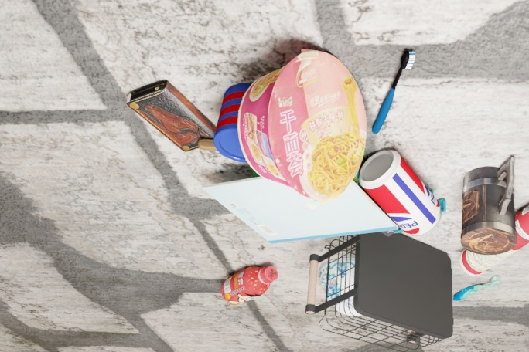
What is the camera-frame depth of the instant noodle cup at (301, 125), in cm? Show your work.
Edges: (318, 50), (318, 201)
Actual size parallel to the image plane ~ 18.7 cm
Size in the image = 201 - 50 = 151 px
Focal length ~ 710 px
Depth = focal length * actual size / size in the image = 710 * 18.7 / 151 = 87.9 cm
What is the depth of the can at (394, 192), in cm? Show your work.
Edges: (369, 156), (430, 230)
Actual size parallel to the image plane ~ 14.1 cm
Size in the image = sqrt((430 - 369)**2 + (230 - 156)**2) = 96 px
Depth = focal length * actual size / size in the image = 710 * 14.1 / 96 = 104.3 cm
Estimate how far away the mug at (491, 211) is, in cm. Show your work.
Edges: (488, 166), (488, 254)
Actual size parallel to the image plane ~ 12.8 cm
Size in the image = 254 - 166 = 88 px
Depth = focal length * actual size / size in the image = 710 * 12.8 / 88 = 103.3 cm
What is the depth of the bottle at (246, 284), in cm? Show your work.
Edges: (222, 295), (277, 270)
Actual size parallel to the image plane ~ 11.9 cm
Size in the image = sqrt((277 - 222)**2 + (295 - 270)**2) = 60 px
Depth = focal length * actual size / size in the image = 710 * 11.9 / 60 = 140.8 cm
